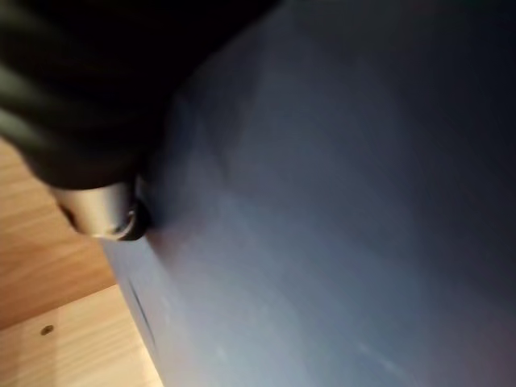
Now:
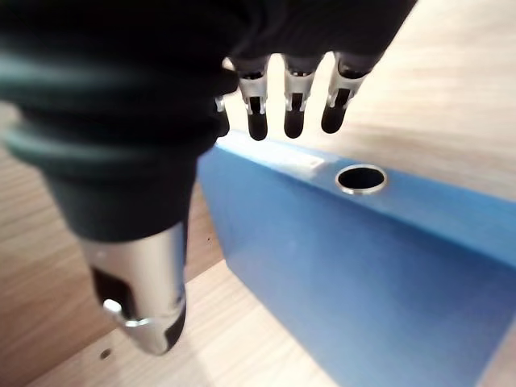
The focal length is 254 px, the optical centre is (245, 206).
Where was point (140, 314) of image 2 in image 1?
moved
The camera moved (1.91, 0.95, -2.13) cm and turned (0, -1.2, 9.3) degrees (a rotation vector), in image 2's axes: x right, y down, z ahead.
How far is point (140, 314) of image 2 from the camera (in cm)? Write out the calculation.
Same point in image 1: it moved, so can't triangulate
Estimated depth ≈ 7.7 cm
